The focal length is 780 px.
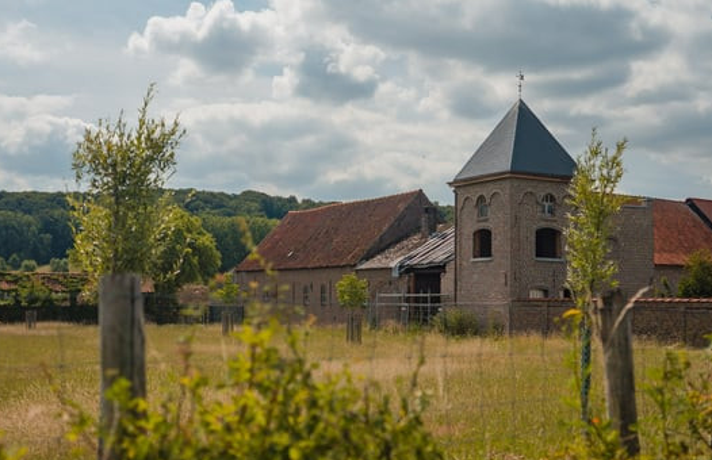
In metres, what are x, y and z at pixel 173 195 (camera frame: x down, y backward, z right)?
(-0.98, -22.11, -5.17)

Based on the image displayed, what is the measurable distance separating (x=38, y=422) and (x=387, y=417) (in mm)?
6122

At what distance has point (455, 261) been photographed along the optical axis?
113 ft

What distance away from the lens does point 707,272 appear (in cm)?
3230

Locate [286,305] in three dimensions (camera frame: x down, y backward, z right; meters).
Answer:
(0.29, -3.05, -0.27)

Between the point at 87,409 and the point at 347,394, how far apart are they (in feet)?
22.9

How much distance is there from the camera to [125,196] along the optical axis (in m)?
20.7

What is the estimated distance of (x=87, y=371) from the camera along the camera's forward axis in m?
14.9

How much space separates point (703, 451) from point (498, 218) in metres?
28.1

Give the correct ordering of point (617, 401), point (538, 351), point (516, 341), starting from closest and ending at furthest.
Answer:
point (617, 401)
point (538, 351)
point (516, 341)

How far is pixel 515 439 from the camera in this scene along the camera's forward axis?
887cm

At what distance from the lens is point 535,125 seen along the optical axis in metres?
33.4

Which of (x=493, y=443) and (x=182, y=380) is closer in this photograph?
(x=182, y=380)

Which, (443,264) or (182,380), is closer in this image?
(182,380)

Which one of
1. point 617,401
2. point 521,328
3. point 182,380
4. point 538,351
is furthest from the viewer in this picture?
point 521,328

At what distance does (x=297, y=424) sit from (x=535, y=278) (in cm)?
3008

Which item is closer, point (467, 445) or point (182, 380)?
point (182, 380)

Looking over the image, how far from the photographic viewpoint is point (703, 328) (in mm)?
23962

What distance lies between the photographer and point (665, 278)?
36566 millimetres

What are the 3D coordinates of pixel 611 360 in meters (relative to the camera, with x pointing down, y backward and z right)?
(0.75, -4.57, 1.46)

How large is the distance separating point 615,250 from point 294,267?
18.8 metres

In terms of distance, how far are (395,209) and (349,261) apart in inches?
171

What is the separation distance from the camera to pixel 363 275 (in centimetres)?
4019
